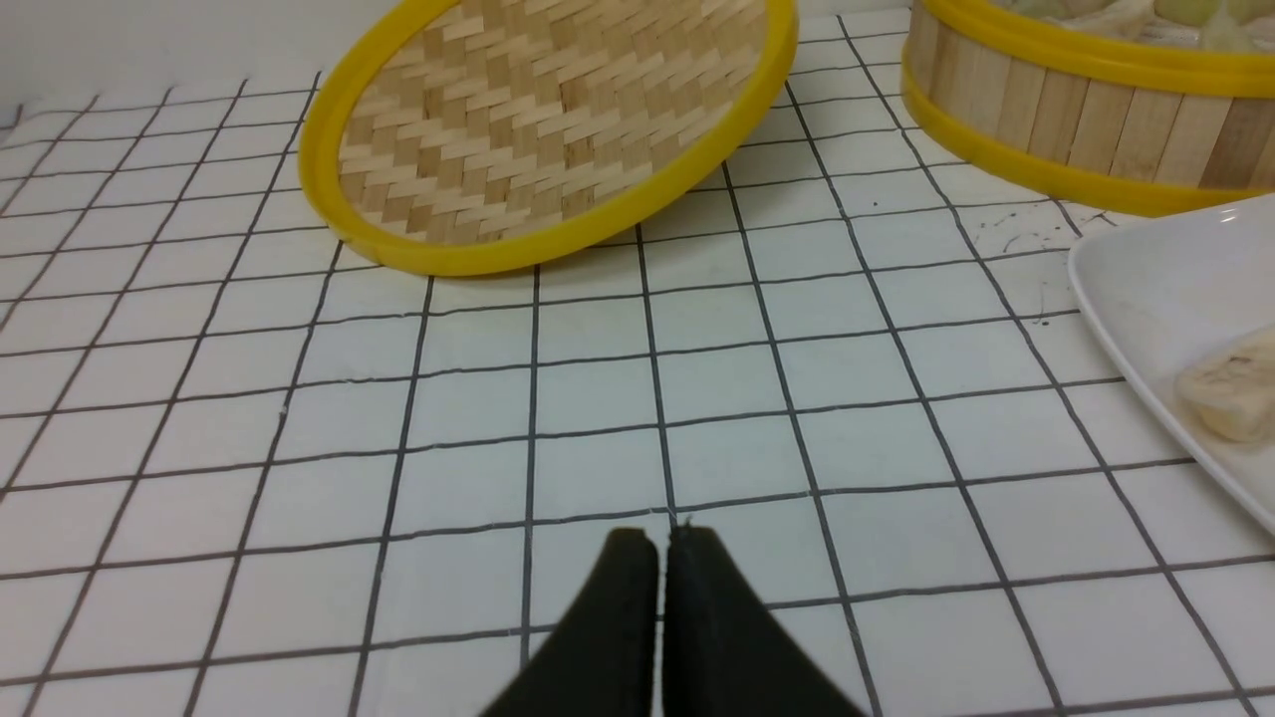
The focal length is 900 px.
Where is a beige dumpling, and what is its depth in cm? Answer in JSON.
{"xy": [1228, 381], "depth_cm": 28.7}
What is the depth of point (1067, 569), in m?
0.271
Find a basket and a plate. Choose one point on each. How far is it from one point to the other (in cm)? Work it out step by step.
Basket: pixel (1122, 125), depth ≈ 38.1 cm
Plate: pixel (1170, 277), depth ≈ 35.1 cm
Difference across the image ≈ 6.7 cm
Depth difference = 38.1 - 35.1 = 3.0 cm
Distance = √(difference across the image² + depth difference²) = √(6.7² + 3.0²) = 7.3 cm
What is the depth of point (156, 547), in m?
0.301
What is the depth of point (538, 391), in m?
0.345
